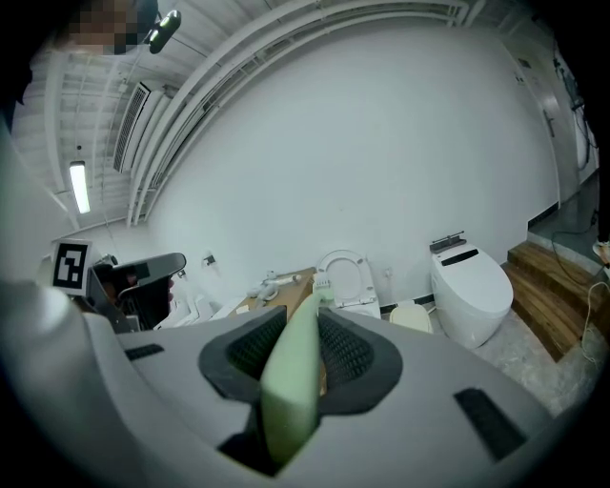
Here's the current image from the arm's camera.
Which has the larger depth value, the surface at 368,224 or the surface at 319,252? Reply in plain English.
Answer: The surface at 319,252, it's more distant.
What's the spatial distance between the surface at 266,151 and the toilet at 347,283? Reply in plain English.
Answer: ~1.244 meters
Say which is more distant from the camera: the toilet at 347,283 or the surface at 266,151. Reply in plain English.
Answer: Farther: the surface at 266,151
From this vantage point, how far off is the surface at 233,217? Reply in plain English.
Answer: 1.403 meters.
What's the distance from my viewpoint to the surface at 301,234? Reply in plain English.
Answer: 1.215 meters.
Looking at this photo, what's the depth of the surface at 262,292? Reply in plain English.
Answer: Roughly 1.004 meters.
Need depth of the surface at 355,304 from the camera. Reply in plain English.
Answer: Somewhere near 0.947 meters.
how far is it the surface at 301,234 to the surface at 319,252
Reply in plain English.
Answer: roughly 0.211 meters
